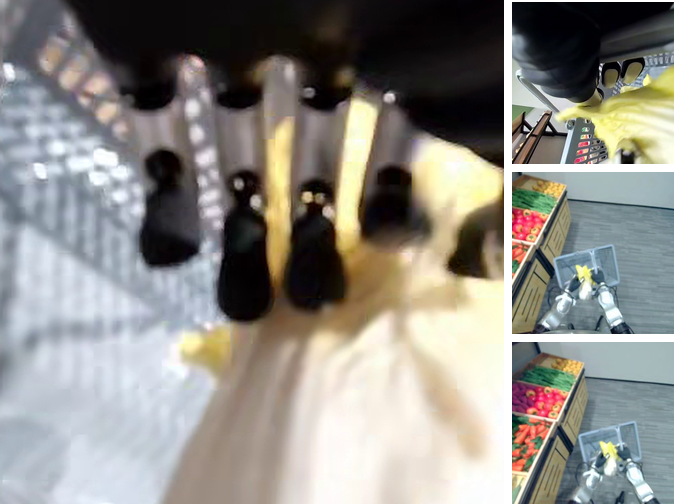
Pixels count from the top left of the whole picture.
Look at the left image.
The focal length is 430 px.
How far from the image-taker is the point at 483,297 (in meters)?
0.098

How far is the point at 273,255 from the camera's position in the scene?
121mm

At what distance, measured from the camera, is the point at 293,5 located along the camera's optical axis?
56mm

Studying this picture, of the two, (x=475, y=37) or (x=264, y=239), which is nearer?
(x=475, y=37)

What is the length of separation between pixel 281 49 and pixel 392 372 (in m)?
0.057

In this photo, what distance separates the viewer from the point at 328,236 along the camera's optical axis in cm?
10.4

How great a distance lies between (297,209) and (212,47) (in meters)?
0.048

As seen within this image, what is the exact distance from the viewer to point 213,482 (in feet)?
0.317

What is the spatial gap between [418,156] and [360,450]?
63mm

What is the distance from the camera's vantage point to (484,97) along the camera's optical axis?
0.166 ft

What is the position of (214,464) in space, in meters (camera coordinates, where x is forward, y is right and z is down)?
(0.100, -0.009, 0.051)

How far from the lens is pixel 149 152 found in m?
0.108

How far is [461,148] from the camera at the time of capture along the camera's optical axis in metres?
0.060

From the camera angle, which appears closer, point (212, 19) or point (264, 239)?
point (212, 19)

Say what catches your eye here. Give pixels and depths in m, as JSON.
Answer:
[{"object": "cabbage", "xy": [390, 475], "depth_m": 0.065}]

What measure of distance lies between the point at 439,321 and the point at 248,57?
64mm

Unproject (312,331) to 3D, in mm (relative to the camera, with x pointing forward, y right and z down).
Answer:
(92, 13, 17)

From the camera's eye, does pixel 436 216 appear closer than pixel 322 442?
No
